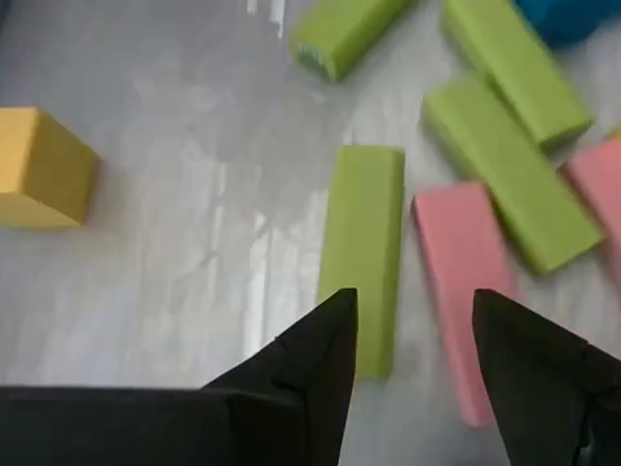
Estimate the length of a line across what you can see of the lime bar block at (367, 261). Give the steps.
Real span ≈ 2.5 cm
Edges: (321, 259), (399, 264)
Span in the image = √((399 − 321)² + (264 − 259)²) = 78 px
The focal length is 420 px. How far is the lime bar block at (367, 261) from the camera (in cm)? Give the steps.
Distance from the camera = focal length × real span / span in the image = 420 × 2.5 / 78 = 13.5 cm
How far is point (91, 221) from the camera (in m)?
0.155
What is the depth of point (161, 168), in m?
0.161
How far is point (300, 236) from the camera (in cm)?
15.3
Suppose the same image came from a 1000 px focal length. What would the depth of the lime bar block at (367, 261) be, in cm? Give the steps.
Distance from the camera = focal length × real span / span in the image = 1000 × 2.5 / 78 = 32.1 cm
